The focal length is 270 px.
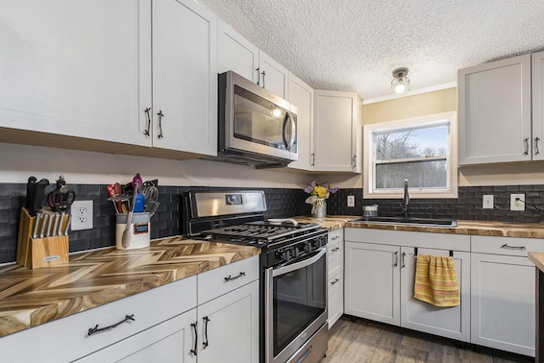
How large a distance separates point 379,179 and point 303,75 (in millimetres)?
1399

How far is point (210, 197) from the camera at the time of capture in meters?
1.83

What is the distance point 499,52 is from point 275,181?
209 cm

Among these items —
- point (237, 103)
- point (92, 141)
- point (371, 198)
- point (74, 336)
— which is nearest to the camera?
point (74, 336)

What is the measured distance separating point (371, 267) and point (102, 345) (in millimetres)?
2008

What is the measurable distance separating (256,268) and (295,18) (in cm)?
154

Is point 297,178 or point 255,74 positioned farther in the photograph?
point 297,178

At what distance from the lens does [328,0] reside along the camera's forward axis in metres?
1.57

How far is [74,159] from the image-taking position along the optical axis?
130 centimetres

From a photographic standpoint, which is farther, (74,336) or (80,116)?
(80,116)

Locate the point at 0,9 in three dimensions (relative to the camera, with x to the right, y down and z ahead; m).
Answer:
(-0.82, -0.52, 0.86)

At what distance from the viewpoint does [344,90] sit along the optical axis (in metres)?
2.84

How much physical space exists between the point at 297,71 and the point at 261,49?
18.1 inches

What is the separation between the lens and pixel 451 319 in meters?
1.94

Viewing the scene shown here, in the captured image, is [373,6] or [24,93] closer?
[24,93]

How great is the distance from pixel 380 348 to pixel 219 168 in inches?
71.7

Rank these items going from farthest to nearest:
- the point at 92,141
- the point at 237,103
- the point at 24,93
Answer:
1. the point at 237,103
2. the point at 92,141
3. the point at 24,93

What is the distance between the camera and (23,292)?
0.76m

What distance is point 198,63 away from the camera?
147 centimetres

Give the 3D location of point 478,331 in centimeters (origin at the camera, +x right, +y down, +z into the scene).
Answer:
(148, 108, 186)

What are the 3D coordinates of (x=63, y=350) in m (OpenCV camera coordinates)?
(-0.53, 0.43, 0.70)

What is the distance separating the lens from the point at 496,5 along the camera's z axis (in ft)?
5.06

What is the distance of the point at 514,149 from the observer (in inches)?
79.6
